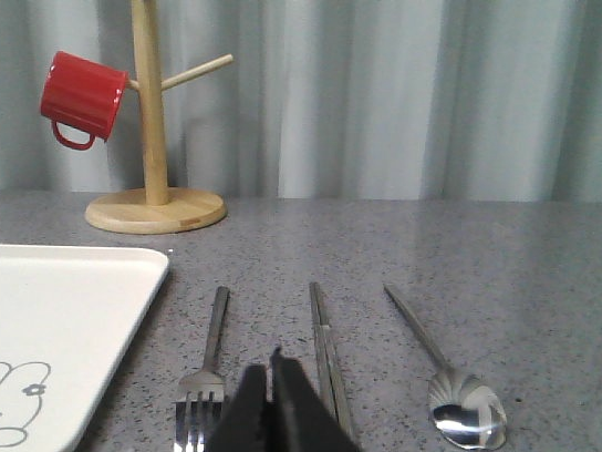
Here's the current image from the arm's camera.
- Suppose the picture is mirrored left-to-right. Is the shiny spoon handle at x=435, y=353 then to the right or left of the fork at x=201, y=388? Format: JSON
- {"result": "left"}
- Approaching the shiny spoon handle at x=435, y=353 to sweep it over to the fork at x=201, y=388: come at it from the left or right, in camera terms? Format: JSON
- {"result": "right"}
